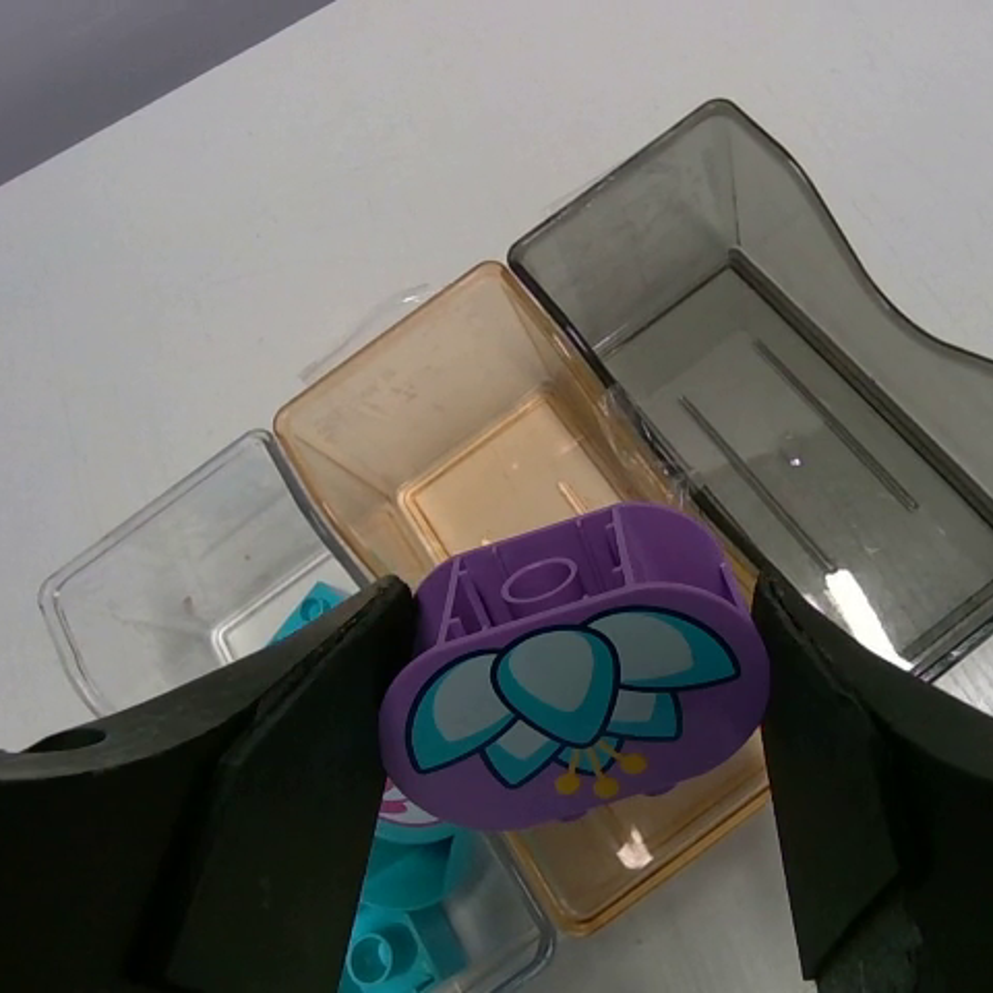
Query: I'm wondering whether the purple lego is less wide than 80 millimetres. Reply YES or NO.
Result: YES.
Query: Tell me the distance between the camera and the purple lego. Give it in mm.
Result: Approx. 115 millimetres.
